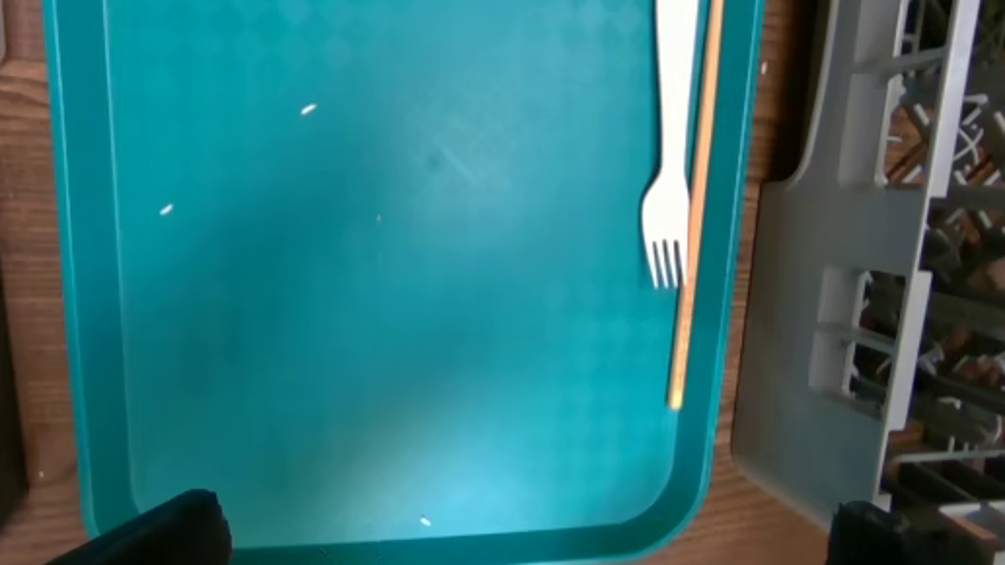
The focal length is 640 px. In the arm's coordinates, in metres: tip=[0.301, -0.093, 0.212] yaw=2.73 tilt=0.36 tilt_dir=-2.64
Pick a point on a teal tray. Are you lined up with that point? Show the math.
Teal tray: at (369, 318)
Spot straight below the gripper: (424, 296)
Gap right in the image ≈ -0.026 m
Gap up in the image ≈ -0.010 m
Image right, in the arm's axes = (cos(yaw), sin(yaw)) = (cos(2.73), sin(2.73)) = (-0.916, 0.400)
Image up, in the arm's axes = (-sin(yaw), cos(yaw)) = (-0.400, -0.916)
Move = gap right * image right + gap up * image up = -0.026 * (-0.916, 0.400) + (-0.010) * (-0.400, -0.916) = (0.028, -0.001) m
Goal = tip + move = (0.301, -0.093) + (0.028, -0.001) = (0.329, -0.094) m
Length of the move = sqrt(0.028^2 + (-0.001)^2) = 0.028 m
Lined up (within 0.02 m)? 0.028 >= 0.02, so no
